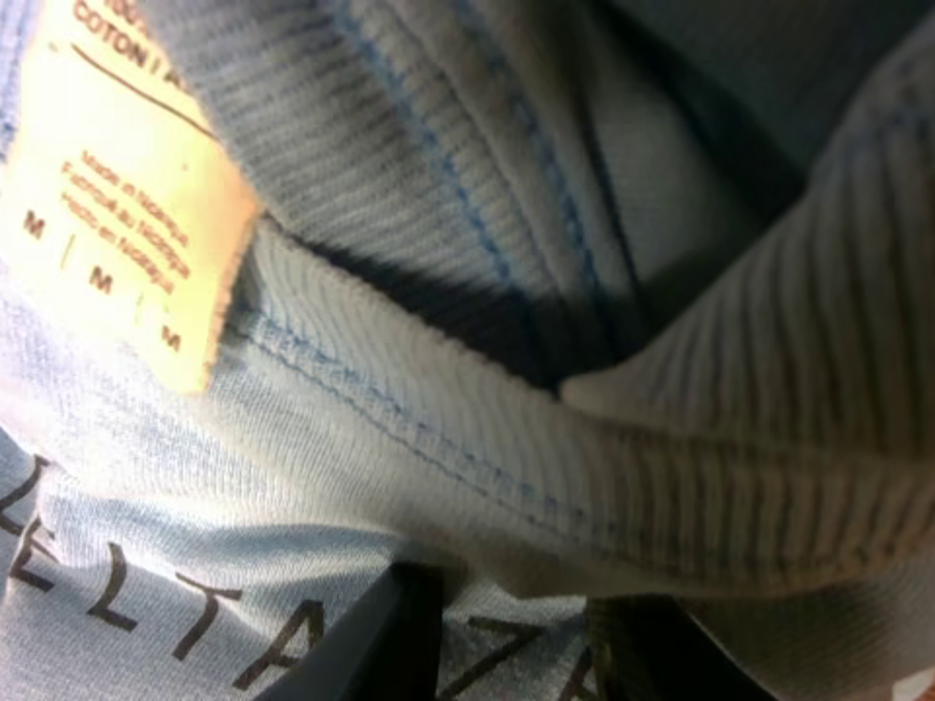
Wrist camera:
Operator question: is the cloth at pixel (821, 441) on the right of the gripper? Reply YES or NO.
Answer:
YES.
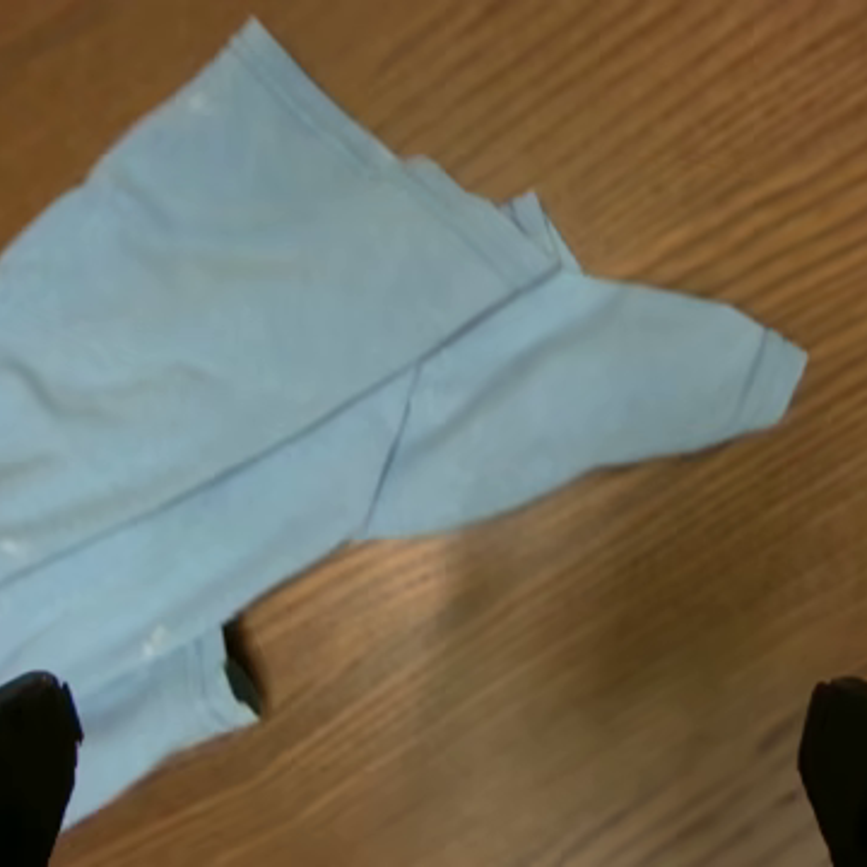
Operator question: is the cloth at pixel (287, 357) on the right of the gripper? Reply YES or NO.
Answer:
NO.
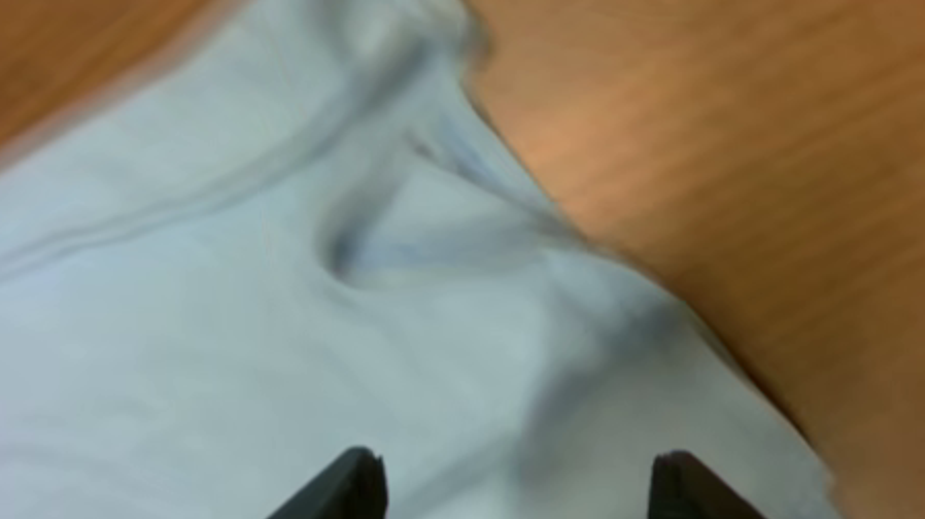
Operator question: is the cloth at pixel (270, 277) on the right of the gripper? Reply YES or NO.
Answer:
NO.
